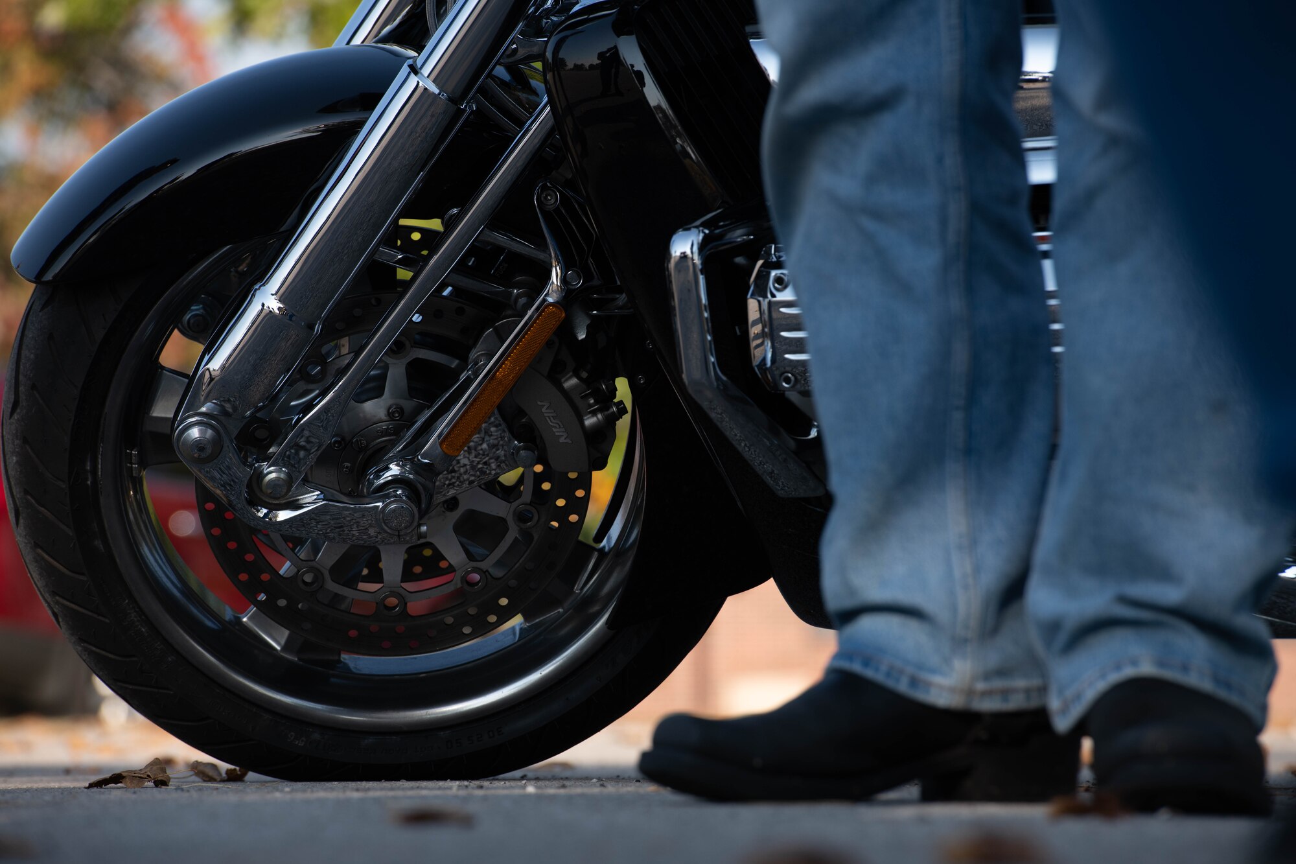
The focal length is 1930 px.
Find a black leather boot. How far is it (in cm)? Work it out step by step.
Position in the image: (860, 748)
Edges: (647, 752), (1078, 752)
Apparent size = 1078 − 647 = 431 px
Physical size ≈ 29.3 cm
Distance from the camera = focal length × physical size ÷ apparent size = 1930 × 29.3 ÷ 431 = 131.2 cm
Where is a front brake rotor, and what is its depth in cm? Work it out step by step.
Position in the image: (460, 532)
Edges: (378, 653), (433, 299)
Apparent size = √((433 − 378)² + (653 − 299)²) = 358 px
Physical size ≈ 33.7 cm
Distance from the camera = focal length × physical size ÷ apparent size = 1930 × 33.7 ÷ 358 = 181.7 cm
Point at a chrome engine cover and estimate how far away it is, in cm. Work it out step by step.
Position in the image: (776, 326)
Edges: (764, 247), (785, 392)
Apparent size = √((785 − 764)² + (392 − 247)²) = 147 px
Physical size ≈ 12.3 cm
Distance from the camera = focal length × physical size ÷ apparent size = 1930 × 12.3 ÷ 147 = 161.5 cm
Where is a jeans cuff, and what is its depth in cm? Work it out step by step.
Position in the image: (937, 688)
Edges: (828, 662), (1041, 706)
Apparent size = √((1041 − 828)² + (706 − 662)²) = 217 px
Physical size ≈ 14.7 cm
Distance from the camera = focal length × physical size ÷ apparent size = 1930 × 14.7 ÷ 217 = 130.7 cm
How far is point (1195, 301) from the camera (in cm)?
128.5
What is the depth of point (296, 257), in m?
1.683
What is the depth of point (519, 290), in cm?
178.1
